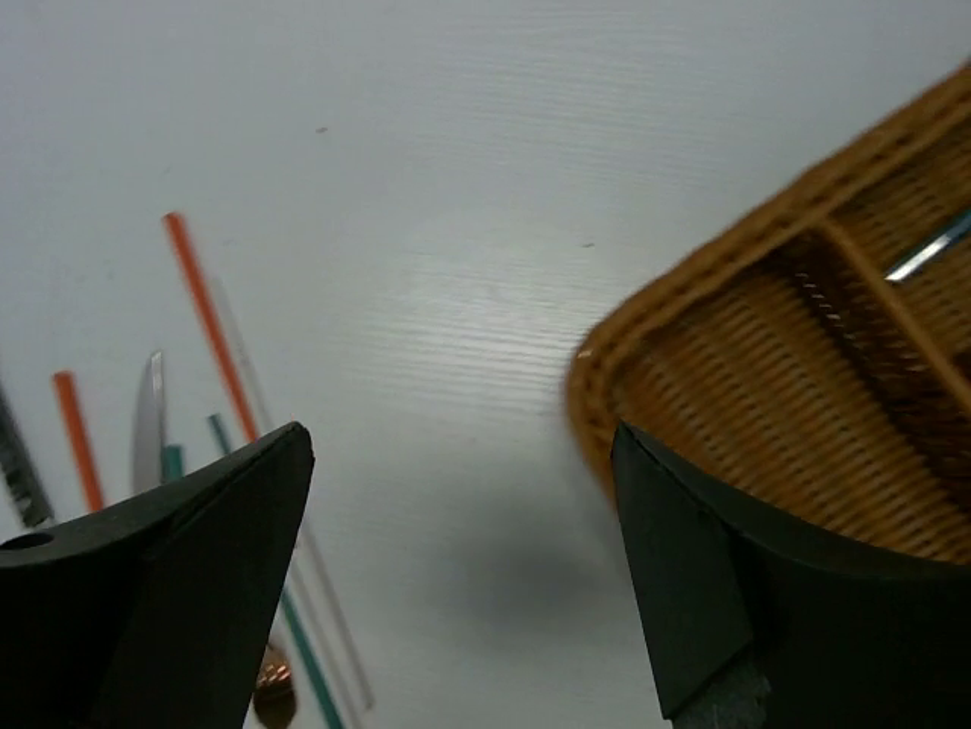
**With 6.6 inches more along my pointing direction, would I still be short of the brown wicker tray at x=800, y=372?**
Nope.

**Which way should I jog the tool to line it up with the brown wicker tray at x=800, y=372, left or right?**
right

